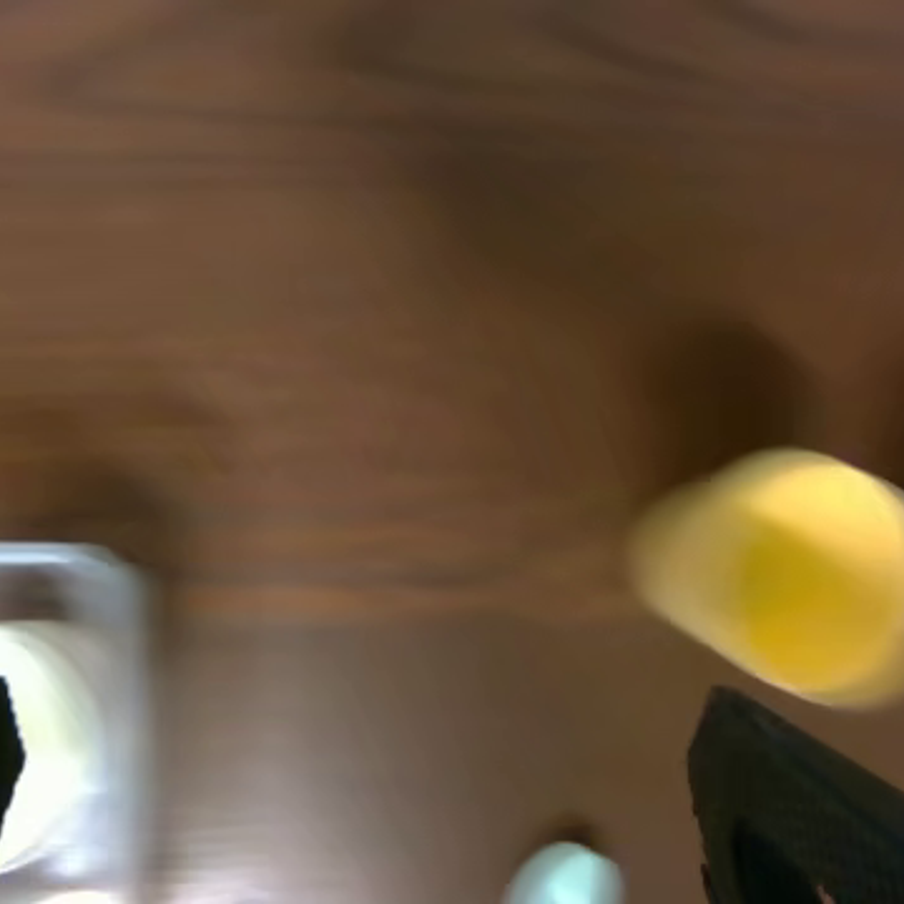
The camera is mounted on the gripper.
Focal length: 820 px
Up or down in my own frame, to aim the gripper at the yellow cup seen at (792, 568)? Down.
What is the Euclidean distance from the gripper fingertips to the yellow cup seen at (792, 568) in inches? 9.4 inches.
